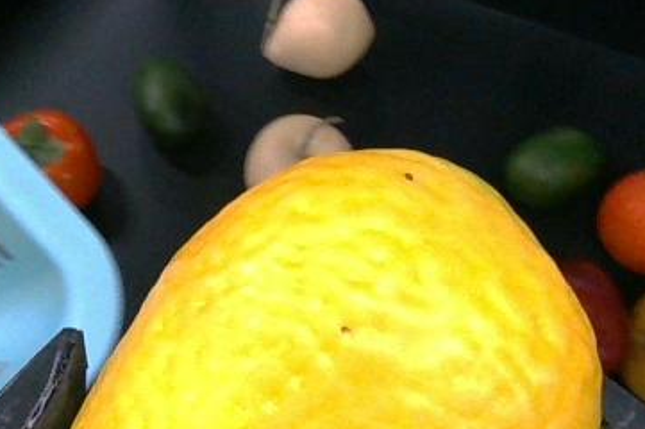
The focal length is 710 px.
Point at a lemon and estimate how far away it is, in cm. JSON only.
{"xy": [338, 419], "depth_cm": 6.4}
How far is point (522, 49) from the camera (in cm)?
69.6
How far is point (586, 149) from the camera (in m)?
0.572
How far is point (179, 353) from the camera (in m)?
0.071
